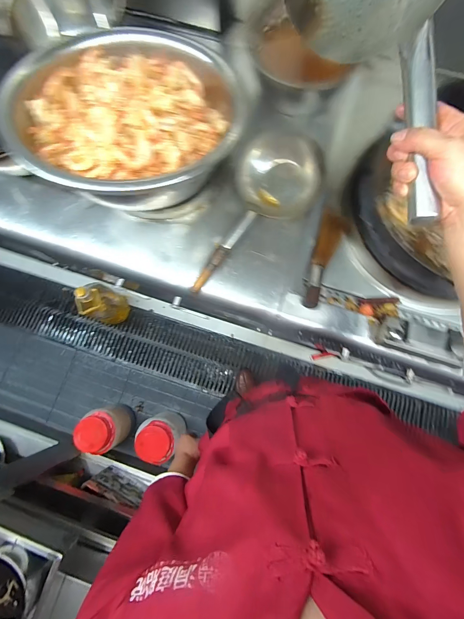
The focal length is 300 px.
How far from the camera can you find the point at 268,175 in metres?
0.772

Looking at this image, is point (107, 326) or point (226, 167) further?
point (107, 326)

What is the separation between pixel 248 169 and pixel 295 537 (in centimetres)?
69.8

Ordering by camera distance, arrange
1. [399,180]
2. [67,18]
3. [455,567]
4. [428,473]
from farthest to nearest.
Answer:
[67,18], [399,180], [428,473], [455,567]

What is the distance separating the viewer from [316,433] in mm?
343

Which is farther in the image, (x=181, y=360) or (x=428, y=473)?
(x=181, y=360)

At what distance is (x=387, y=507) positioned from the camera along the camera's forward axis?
23.2 centimetres

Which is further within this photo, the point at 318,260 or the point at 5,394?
the point at 5,394

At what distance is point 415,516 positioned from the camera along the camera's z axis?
0.722 feet

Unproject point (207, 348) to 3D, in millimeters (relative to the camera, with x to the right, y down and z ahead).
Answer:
(-124, 197, 1524)

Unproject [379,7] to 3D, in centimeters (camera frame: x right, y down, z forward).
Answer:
(19.6, -40.2, 39.7)

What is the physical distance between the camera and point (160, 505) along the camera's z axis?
0.422m

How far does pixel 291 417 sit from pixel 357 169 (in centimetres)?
63.6

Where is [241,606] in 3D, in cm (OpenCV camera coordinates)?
(0.6, 19.4, 19.5)

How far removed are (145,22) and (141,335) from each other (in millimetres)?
1196

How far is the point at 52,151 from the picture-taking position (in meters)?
0.553

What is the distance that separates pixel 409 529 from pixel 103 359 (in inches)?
60.14

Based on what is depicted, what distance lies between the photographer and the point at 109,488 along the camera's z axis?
103.8cm

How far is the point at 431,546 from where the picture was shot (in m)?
0.199

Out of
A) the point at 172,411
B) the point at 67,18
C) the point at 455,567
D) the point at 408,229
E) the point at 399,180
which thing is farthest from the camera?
the point at 172,411

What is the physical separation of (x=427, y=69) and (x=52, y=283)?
1.813 metres

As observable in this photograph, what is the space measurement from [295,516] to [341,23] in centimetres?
60.9

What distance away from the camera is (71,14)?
2.520 feet
